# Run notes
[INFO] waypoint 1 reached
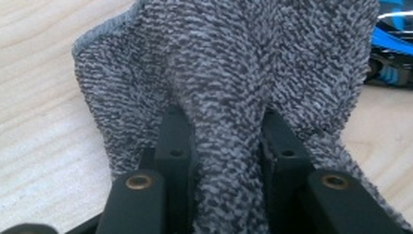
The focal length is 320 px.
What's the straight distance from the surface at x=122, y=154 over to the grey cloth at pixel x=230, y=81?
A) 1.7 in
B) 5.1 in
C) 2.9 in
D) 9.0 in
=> A)
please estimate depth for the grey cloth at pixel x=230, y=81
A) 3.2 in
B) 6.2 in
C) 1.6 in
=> A)
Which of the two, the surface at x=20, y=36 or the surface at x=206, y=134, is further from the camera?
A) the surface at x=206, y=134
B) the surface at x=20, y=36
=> B)
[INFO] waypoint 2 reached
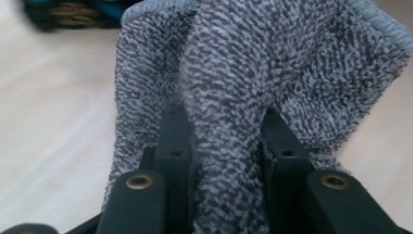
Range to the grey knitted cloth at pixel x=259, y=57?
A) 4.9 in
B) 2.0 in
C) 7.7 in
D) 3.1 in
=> D)
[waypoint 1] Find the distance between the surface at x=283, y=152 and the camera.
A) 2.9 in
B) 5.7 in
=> A)
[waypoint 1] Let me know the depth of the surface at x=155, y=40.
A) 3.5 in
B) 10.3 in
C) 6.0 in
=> A)
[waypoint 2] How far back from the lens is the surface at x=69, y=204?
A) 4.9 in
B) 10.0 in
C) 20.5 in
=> A)
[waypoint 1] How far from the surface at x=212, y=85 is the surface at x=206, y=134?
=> 0.5 in
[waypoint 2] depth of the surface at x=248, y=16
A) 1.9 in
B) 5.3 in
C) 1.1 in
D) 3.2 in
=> D)
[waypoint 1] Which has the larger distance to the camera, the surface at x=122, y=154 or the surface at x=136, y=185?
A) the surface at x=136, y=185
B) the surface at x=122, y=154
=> B)
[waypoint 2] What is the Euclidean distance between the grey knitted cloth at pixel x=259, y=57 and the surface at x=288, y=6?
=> 0.6 in
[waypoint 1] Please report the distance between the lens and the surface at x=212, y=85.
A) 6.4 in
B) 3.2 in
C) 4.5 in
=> B)
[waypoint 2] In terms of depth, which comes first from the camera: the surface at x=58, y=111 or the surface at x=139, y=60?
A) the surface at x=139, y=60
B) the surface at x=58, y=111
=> A)
